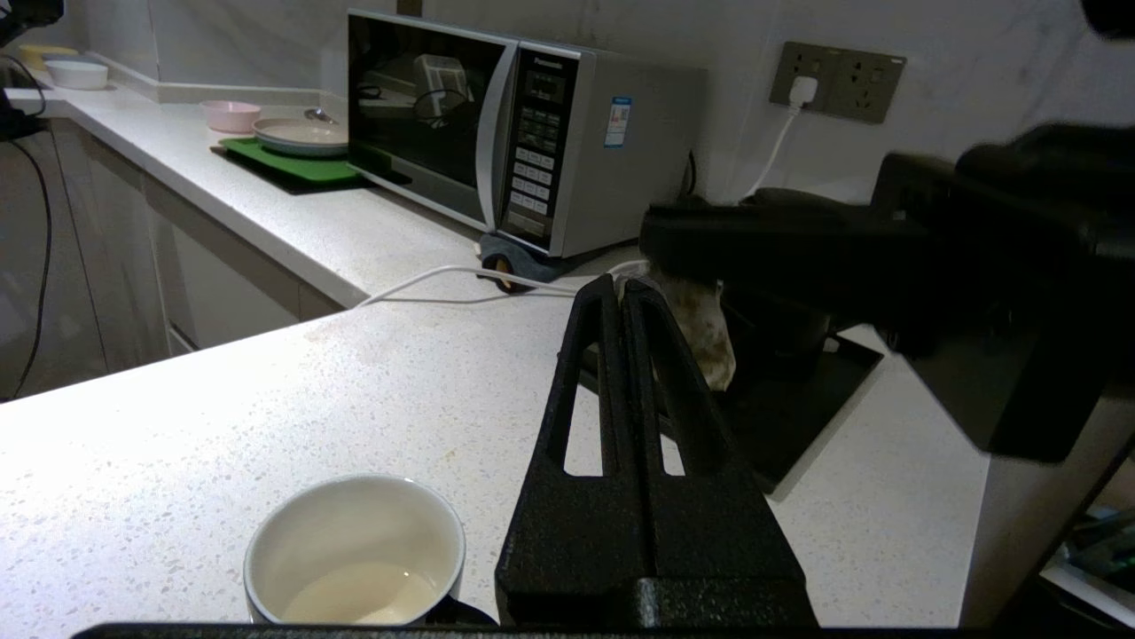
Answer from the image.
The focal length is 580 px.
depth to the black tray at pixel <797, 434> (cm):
54
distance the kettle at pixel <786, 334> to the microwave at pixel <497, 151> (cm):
43
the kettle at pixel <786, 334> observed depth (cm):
63
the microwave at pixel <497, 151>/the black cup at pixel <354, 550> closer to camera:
black cup
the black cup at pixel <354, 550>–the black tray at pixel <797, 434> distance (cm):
41
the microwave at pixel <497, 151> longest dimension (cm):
54
